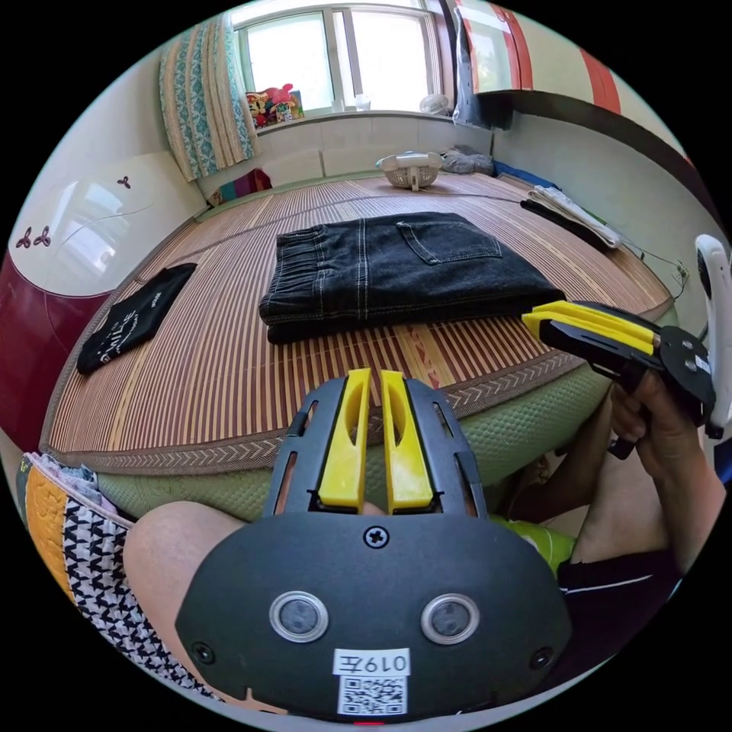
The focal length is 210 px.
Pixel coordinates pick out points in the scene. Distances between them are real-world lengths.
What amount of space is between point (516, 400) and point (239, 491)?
31.8 centimetres

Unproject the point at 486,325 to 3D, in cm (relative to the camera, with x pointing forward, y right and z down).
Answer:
(24.4, 14.6, -6.0)

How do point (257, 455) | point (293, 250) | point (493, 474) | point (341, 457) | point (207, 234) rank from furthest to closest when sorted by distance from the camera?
point (207, 234)
point (293, 250)
point (493, 474)
point (257, 455)
point (341, 457)

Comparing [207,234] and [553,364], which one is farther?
[207,234]

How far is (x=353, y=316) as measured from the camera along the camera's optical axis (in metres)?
0.22

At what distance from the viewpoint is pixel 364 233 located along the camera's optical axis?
306 mm

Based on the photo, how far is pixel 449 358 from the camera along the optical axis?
223 millimetres

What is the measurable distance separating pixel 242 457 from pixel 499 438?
0.883 ft

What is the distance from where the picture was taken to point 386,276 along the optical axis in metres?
0.22

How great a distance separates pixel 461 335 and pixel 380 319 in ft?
0.32

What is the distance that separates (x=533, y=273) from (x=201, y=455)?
481 millimetres

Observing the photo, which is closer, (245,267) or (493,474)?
(493,474)

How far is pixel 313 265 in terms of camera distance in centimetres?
25.3

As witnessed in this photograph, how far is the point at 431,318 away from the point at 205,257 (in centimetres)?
70.6

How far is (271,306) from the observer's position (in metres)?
0.21

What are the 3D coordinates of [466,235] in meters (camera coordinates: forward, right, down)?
(0.284, 0.153, -0.220)

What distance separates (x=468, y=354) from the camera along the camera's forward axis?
0.22 meters

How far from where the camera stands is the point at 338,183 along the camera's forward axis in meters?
0.95

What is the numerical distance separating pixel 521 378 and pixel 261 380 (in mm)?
295

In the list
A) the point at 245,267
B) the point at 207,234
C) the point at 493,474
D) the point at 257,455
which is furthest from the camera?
the point at 207,234

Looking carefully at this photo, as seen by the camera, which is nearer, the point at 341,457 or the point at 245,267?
the point at 341,457

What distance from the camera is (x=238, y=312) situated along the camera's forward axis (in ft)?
0.95

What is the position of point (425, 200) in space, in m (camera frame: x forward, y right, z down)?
(0.581, 0.185, -0.593)
